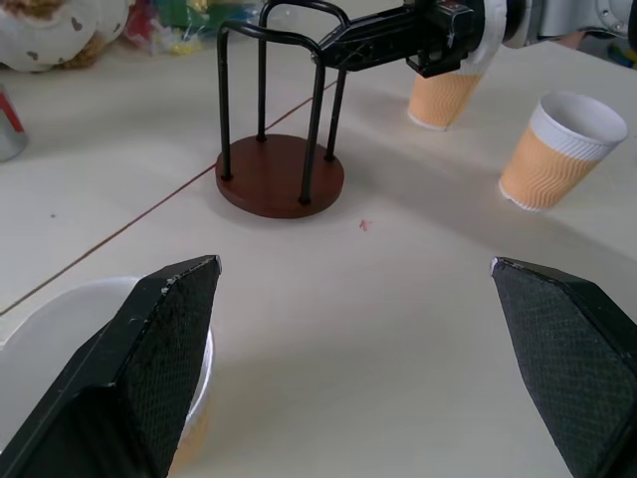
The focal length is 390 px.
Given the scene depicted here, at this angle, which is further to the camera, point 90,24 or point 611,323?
point 90,24

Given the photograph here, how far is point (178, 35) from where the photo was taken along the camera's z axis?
409mm

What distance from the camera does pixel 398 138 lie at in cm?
38.0

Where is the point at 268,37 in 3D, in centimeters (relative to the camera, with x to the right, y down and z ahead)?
(-2.7, -11.2, 21.6)

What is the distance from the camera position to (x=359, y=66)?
244mm

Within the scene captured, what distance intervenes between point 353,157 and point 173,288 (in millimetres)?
294

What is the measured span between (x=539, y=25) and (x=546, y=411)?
0.960 feet

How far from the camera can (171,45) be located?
408 millimetres

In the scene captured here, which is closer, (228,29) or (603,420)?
(603,420)

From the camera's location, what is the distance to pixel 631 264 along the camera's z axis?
1.043 ft

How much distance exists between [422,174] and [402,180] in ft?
0.078

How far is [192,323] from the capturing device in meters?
0.082

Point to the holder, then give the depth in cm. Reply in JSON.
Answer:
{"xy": [280, 175], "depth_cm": 30.9}

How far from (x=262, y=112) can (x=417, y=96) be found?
0.541 ft

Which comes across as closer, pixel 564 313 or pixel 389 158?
pixel 564 313

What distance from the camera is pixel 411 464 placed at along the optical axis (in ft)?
0.647

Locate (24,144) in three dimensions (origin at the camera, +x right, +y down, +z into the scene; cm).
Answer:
(-22.6, -7.4, 29.8)

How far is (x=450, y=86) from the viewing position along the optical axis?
36.5cm
